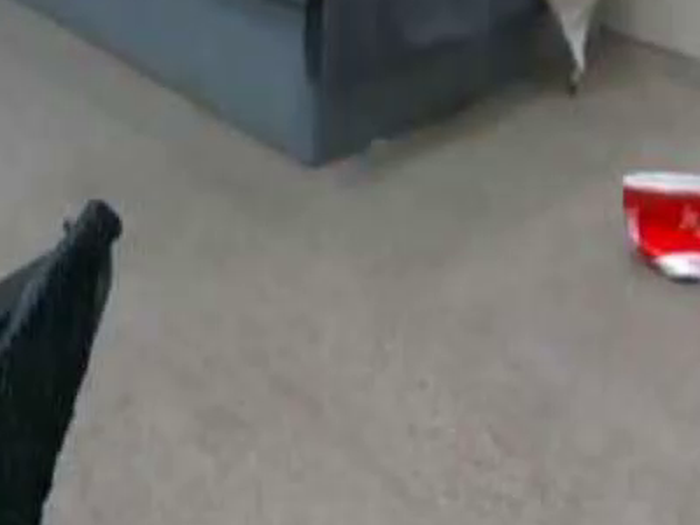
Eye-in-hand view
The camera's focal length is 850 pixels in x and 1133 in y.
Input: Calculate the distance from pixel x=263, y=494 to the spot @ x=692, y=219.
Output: 533 millimeters
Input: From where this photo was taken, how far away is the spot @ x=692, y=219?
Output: 922 millimeters
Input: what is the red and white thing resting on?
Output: The red and white thing is on the floor.
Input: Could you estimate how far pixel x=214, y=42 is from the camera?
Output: 1207 millimeters
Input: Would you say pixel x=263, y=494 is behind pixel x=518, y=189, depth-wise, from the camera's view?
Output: no
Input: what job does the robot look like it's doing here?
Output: maybe picking up items off the floor
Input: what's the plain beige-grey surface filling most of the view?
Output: the floor, looks like carpet
